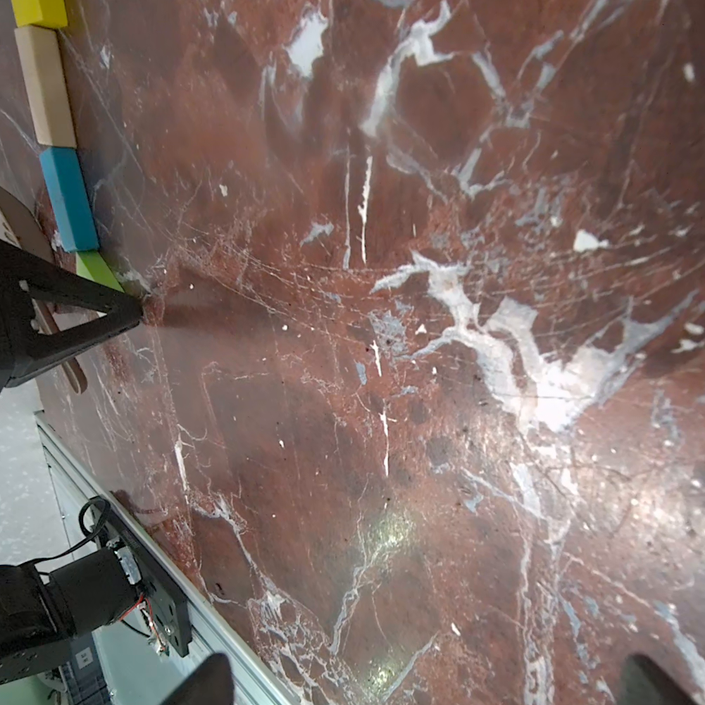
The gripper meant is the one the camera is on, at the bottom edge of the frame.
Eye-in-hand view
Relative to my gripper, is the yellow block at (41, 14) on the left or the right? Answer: Left
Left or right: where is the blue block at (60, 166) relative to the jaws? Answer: Left
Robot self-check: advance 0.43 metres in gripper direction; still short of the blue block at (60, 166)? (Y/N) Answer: N
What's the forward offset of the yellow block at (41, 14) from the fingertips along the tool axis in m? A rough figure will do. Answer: 0.27 metres
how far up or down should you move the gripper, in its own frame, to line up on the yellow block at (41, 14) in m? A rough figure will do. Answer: 0.15 metres up
